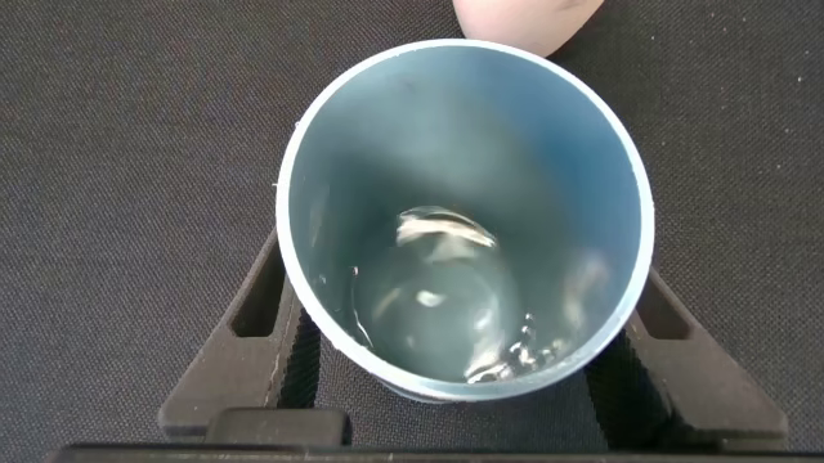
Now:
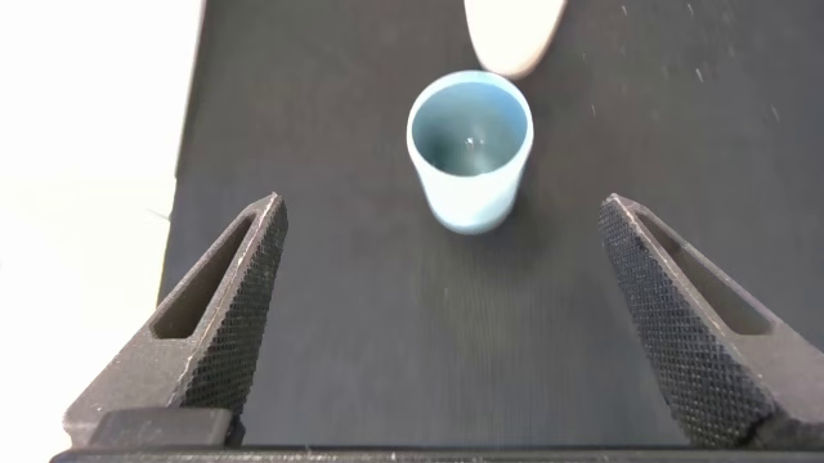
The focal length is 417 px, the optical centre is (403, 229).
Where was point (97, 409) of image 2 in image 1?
on the gripper
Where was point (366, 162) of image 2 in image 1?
[234, 210]
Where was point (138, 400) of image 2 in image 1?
on the gripper
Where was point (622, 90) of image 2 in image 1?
[717, 101]
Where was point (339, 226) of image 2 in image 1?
[175, 340]
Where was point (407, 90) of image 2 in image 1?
[320, 68]
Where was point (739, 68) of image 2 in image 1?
out of view
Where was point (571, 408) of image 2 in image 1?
out of view
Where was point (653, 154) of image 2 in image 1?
[771, 237]
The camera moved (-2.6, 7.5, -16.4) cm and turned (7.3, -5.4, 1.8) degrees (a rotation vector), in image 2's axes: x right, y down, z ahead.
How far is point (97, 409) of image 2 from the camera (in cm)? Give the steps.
In image 1: it moves with the camera, so can't triangulate
Estimated depth ≈ 6.9 cm
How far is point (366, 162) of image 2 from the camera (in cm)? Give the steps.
In image 1: (234, 210)
Lens distortion: small
Without the rotation = (234, 210) rotated by (-7.3, 5.4, -1.8) degrees = (278, 268)
Parallax in y = 268 − 162 = 106 px
Pixels from centre = 268 − 229 = 39 px
Depth = (focal length × move down − pixels from centre × move ahead) ÷ parallax = (417 × 7.5 − 39 × (-16.4)) ÷ 106 = (3127.5 − (-639.6)) ÷ 106 = 3767.1 ÷ 106 = 35.5 cm
